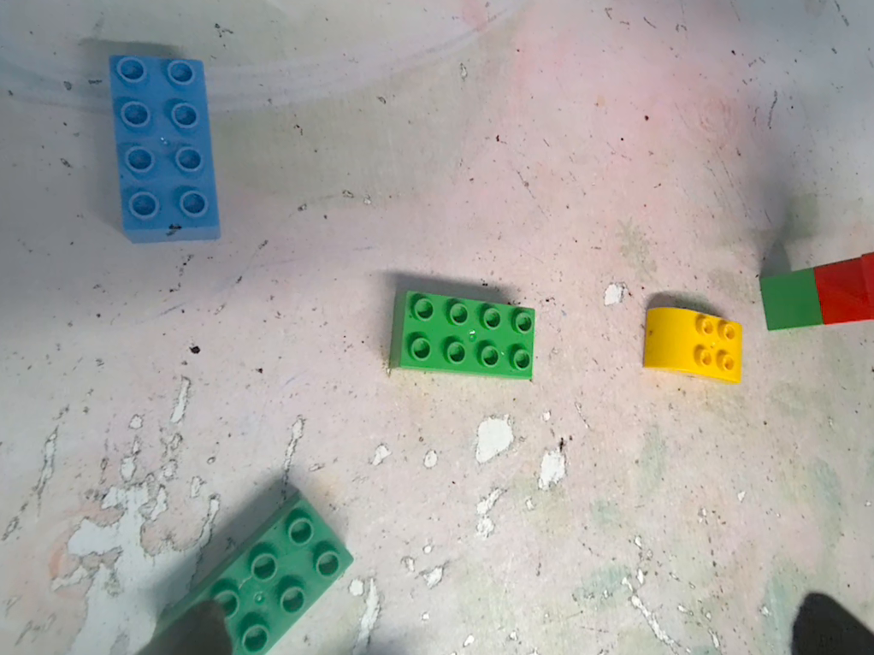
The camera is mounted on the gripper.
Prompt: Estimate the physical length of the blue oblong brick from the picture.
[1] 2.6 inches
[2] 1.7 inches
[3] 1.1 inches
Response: 1

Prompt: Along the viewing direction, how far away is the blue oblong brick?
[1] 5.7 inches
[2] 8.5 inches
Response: 2

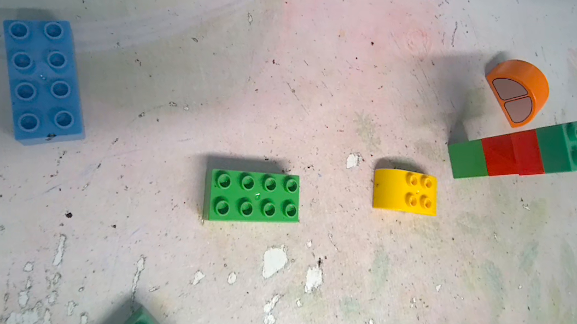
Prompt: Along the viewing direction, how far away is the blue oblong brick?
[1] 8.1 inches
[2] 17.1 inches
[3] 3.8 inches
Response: 1

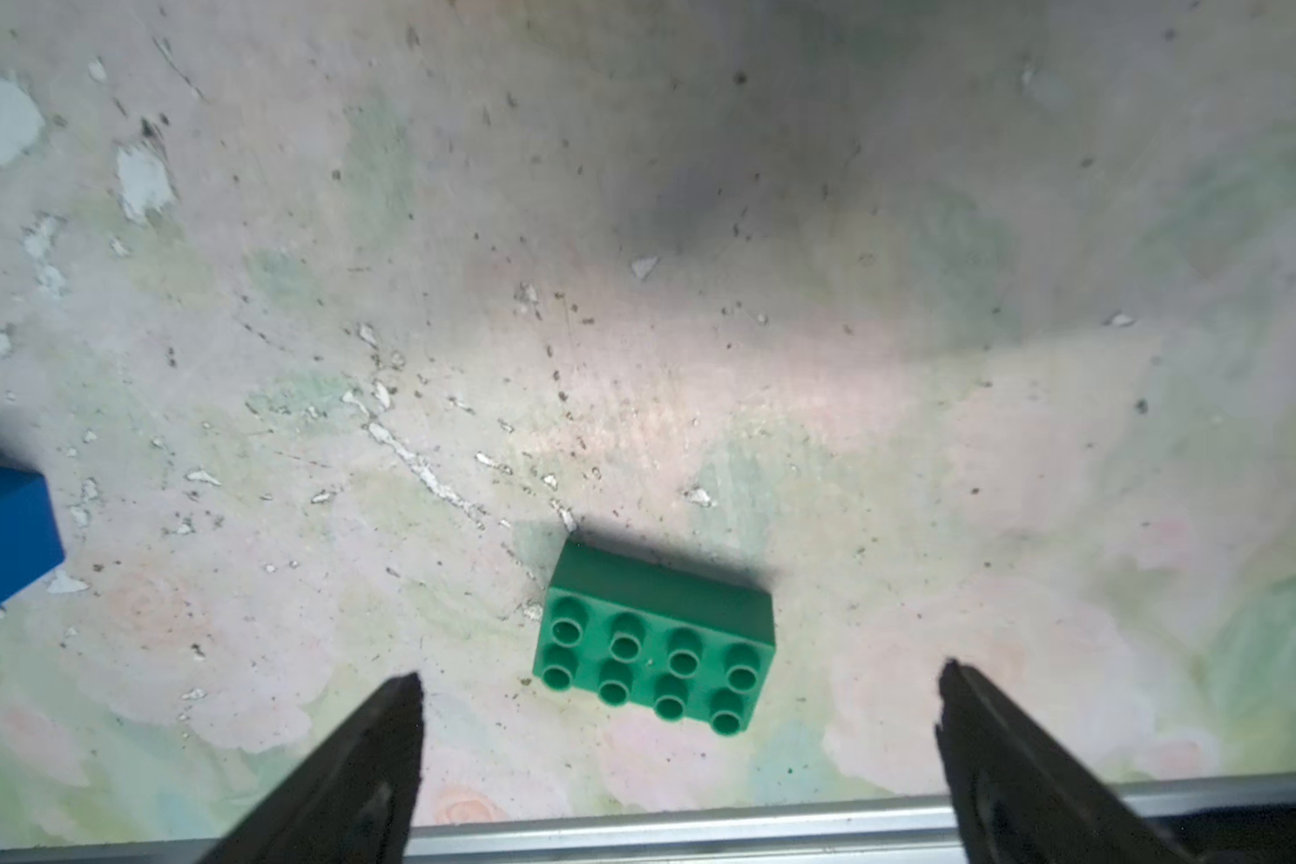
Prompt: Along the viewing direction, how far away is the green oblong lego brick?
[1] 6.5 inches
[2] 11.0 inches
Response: 1

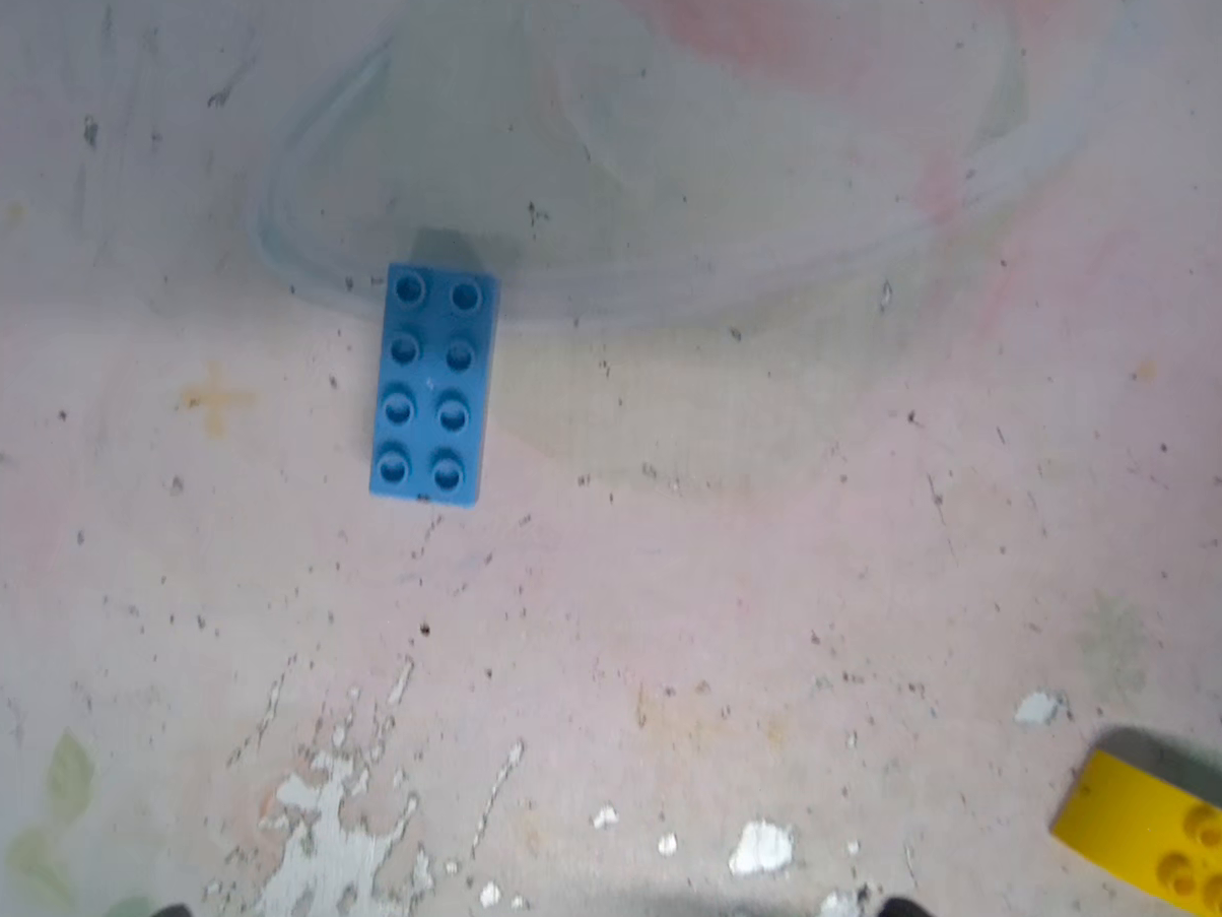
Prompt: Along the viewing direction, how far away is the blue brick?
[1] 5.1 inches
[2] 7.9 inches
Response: 2

